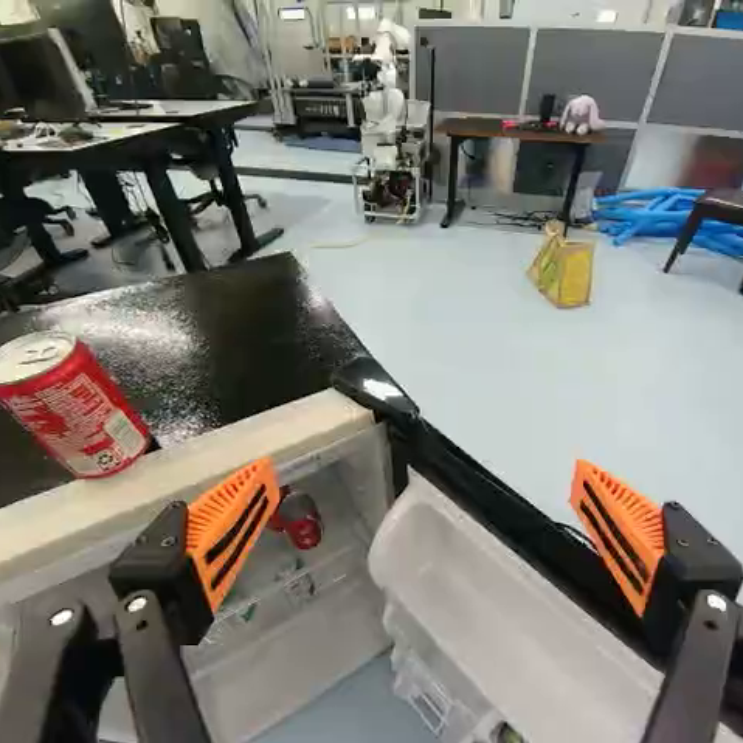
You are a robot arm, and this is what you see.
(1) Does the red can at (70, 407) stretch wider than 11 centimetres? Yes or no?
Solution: no
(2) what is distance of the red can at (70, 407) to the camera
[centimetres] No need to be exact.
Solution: 24 centimetres
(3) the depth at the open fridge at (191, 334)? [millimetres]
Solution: 432 millimetres
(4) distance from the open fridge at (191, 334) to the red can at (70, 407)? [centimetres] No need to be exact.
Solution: 21 centimetres
